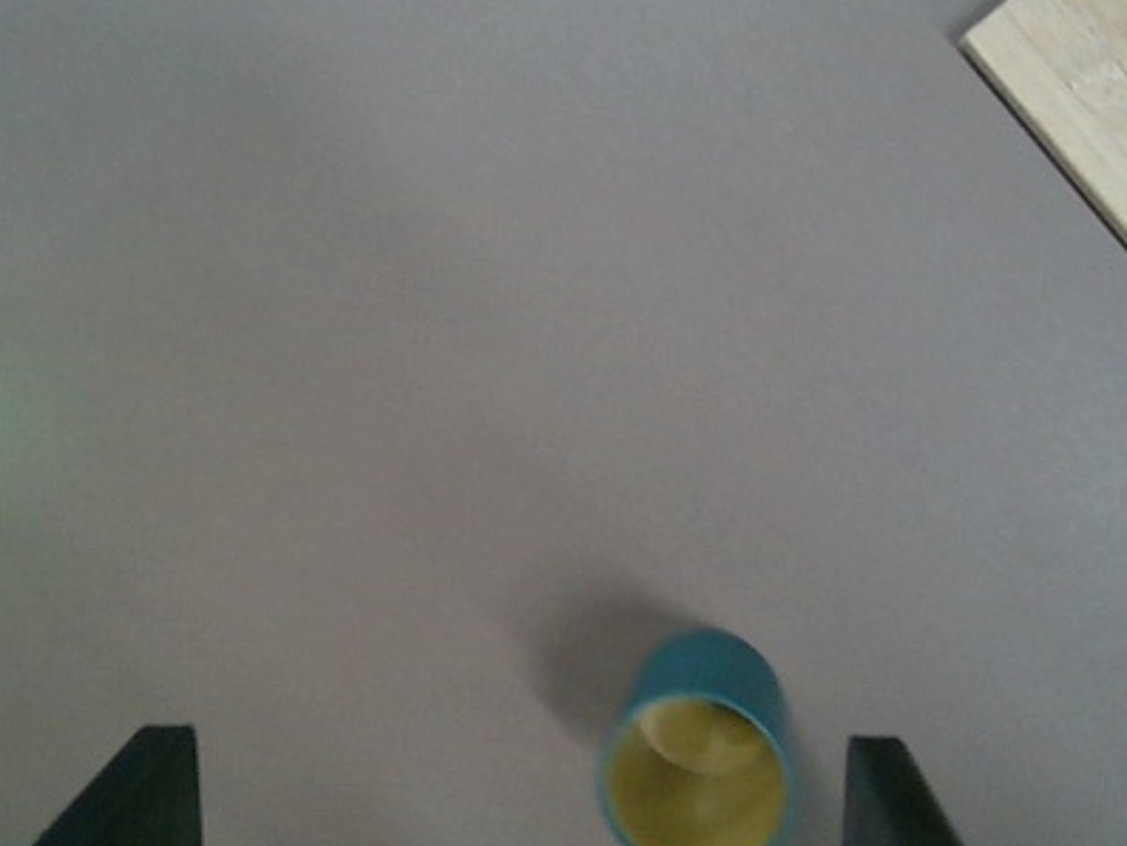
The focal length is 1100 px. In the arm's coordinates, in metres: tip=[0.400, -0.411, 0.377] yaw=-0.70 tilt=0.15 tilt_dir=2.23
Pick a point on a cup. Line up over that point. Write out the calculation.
Cup: at (694, 776)
Spot straight below the gripper: (692, 459)
Error right in the image ~ 0.001 m
Error up in the image ~ -0.148 m
Image right, in the arm's axes = (cos(yaw), sin(yaw)) = (cos(-0.70), sin(-0.70)) = (0.765, -0.644)
Image up, in the arm's axes = (-sin(yaw), cos(yaw)) = (0.644, 0.765)
Move = error right * image right + error up * image up = 0.001 * (0.765, -0.644) + (-0.148) * (0.644, 0.765) = (-0.095, -0.114) m
Target = tip + move = (0.400, -0.411) + (-0.095, -0.114) = (0.305, -0.525) m
Distance to move = sqrt((-0.095)**2 + (-0.114)**2) = 0.148 m
Already lined up (within 0.02 m)? 0.148 >= 0.02, so no
